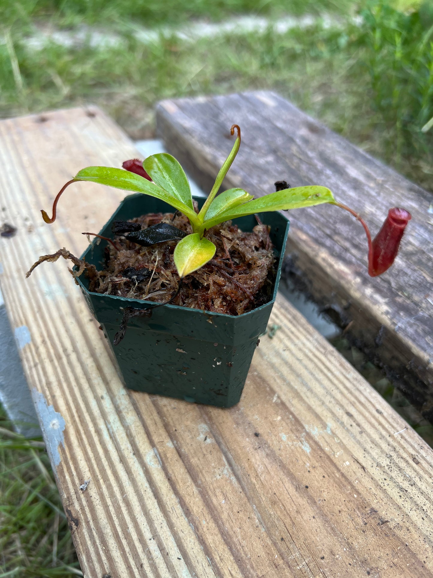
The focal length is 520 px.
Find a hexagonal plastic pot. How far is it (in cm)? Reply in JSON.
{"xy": [182, 330], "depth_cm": 21.1}
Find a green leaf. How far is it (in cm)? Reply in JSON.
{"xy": [276, 203], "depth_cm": 19.8}
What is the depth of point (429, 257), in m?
0.308
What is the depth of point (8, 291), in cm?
29.8
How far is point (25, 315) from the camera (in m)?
0.286
